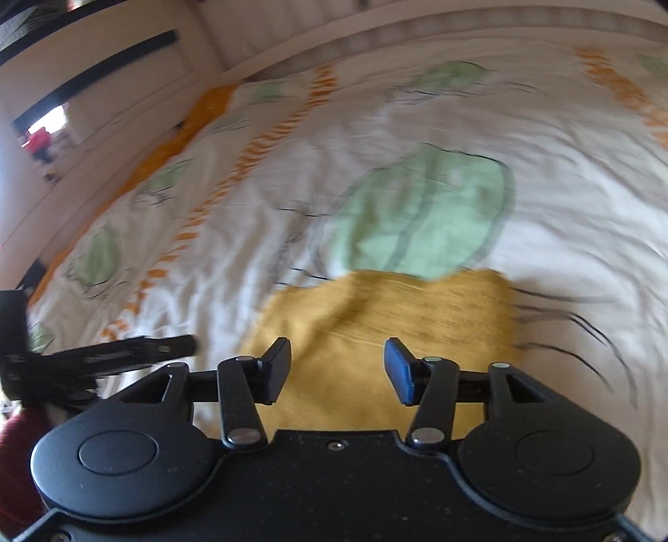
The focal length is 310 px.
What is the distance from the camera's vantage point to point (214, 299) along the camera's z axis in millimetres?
350

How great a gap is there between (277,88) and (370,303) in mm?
971

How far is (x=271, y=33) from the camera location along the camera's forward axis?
88.5 centimetres

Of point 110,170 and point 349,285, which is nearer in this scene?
point 349,285

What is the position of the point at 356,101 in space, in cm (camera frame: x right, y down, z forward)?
(4.6, -43.5, 70.5)

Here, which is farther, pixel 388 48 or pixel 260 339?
pixel 388 48

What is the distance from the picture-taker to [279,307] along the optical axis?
0.295 metres

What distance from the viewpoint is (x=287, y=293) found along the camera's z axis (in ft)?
1.018

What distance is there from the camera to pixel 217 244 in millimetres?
449

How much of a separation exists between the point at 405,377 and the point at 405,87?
76.2cm

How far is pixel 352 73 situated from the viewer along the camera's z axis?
0.824 metres

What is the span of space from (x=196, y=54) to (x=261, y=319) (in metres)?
1.221

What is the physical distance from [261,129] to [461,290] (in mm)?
752

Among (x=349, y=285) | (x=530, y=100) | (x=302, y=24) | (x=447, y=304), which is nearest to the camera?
(x=447, y=304)

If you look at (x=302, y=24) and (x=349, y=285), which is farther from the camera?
(x=302, y=24)

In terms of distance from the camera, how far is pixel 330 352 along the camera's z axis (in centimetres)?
23.1

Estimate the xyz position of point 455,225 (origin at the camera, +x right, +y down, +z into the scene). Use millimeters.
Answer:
(113, -46, 283)

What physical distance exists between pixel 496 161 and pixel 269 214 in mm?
317

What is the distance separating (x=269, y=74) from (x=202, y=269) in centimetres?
97.0

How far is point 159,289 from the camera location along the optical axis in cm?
42.2

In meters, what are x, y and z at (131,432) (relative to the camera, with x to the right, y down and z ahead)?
(-0.044, 0.034, 0.049)

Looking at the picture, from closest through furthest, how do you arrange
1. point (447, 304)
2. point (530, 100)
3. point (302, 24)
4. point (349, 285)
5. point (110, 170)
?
point (447, 304)
point (349, 285)
point (530, 100)
point (110, 170)
point (302, 24)

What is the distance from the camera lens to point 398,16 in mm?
700
